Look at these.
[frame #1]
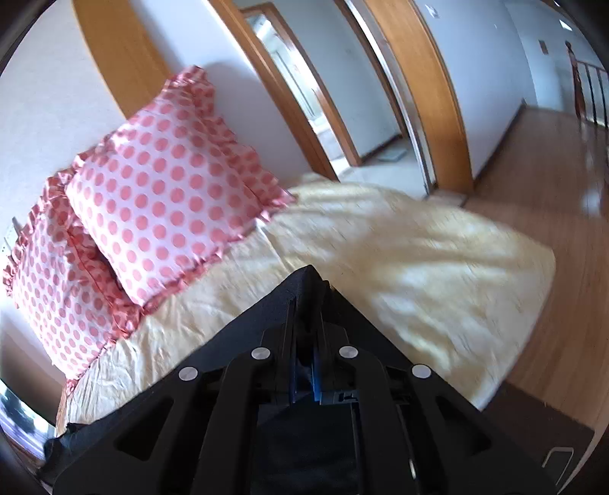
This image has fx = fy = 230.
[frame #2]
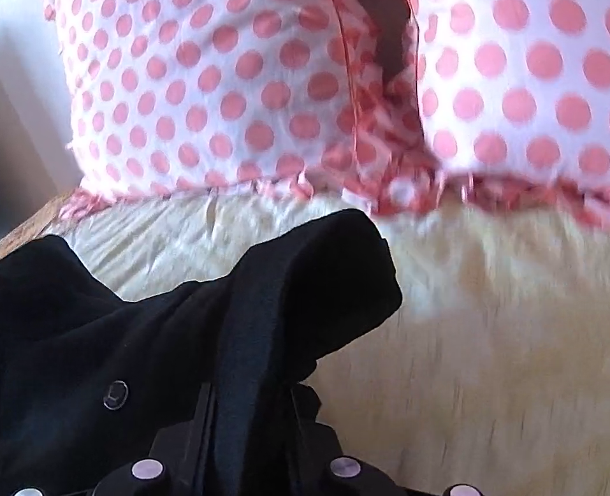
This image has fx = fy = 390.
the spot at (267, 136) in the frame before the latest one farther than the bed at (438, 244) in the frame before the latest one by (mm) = 358
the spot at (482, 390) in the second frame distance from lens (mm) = 165
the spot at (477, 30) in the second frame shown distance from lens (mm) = 246
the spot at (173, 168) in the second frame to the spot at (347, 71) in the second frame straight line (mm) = 214
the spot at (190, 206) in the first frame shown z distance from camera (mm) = 389
